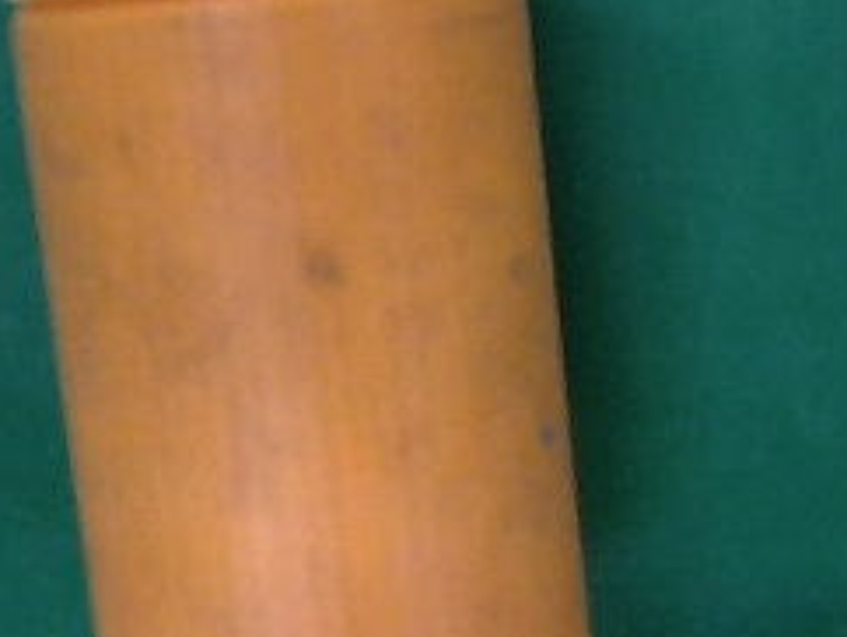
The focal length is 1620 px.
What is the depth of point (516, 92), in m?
0.14
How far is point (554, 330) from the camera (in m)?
0.14
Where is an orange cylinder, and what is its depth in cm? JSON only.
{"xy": [278, 120], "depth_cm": 12.5}
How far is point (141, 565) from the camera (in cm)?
13.8
